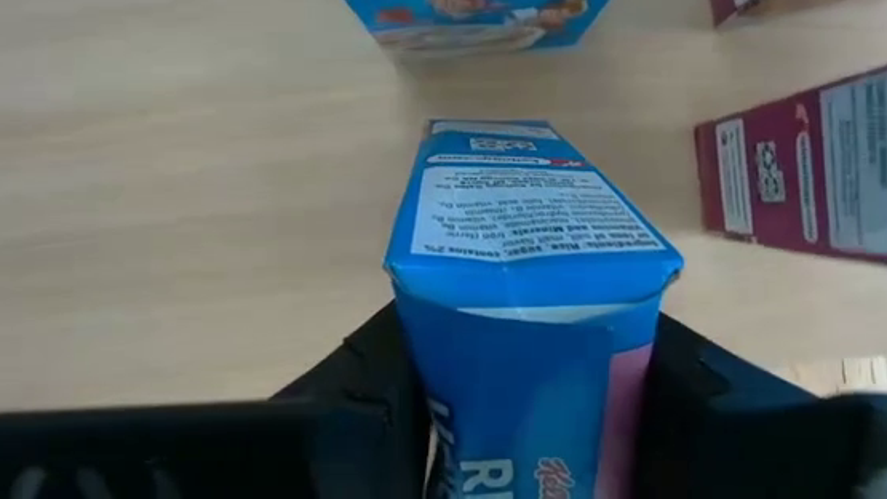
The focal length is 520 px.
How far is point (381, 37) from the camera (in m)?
0.162
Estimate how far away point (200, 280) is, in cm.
20.9
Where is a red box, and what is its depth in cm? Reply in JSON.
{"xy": [835, 165], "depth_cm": 11.8}
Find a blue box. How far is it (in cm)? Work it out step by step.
Location: (532, 267)
Edges: (399, 308), (658, 312)
Span in the image = sqrt((658 - 399)**2 + (312 - 308)**2) = 259 px
Actual span ~ 3.4 cm
Distance = focal length * actual span / span in the image = 520 * 3.4 / 259 = 6.8 cm
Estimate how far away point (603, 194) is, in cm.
9.1
